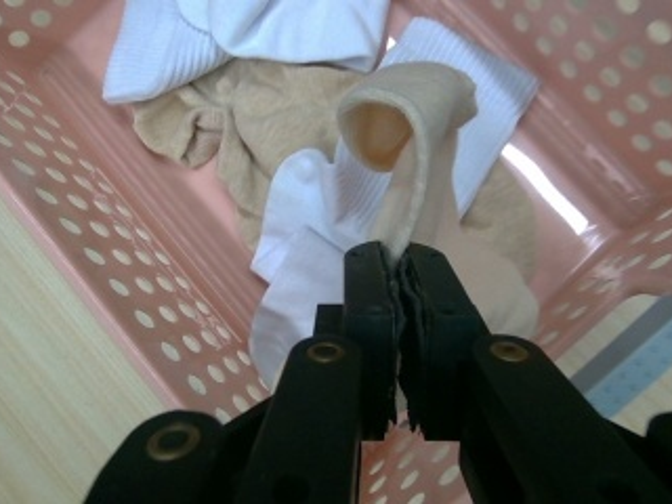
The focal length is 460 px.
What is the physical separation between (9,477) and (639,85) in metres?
0.348

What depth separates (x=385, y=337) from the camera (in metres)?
0.079

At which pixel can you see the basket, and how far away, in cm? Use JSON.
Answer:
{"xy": [74, 242], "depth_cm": 16.4}

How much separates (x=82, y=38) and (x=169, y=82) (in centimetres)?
7.2

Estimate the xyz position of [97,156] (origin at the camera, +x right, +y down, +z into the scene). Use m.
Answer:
(-0.122, -0.049, 0.237)

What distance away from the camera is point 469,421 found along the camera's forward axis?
73 mm

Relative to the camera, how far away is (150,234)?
223mm

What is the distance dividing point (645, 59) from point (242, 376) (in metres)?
0.197

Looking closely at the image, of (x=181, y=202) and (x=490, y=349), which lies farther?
(x=181, y=202)

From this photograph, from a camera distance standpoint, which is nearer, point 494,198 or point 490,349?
point 490,349

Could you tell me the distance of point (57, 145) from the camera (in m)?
0.211

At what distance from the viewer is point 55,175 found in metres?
0.192

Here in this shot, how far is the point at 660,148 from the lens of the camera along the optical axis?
185 mm

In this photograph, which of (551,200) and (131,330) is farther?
(551,200)

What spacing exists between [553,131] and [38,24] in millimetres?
259

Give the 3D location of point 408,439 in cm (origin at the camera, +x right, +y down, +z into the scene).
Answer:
(3.2, 8.1, 19.6)

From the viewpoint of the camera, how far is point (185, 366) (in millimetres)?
164

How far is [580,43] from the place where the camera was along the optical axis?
0.182m
